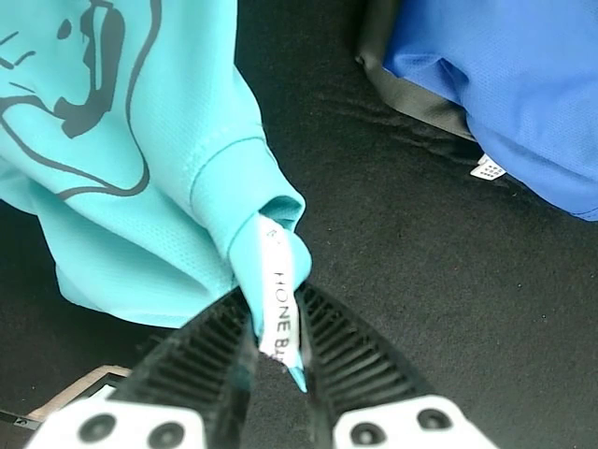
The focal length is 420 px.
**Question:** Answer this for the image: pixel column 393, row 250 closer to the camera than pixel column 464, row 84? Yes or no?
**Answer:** no

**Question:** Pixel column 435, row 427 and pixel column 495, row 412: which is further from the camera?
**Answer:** pixel column 495, row 412

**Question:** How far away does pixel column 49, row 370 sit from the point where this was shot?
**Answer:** 27.4 centimetres

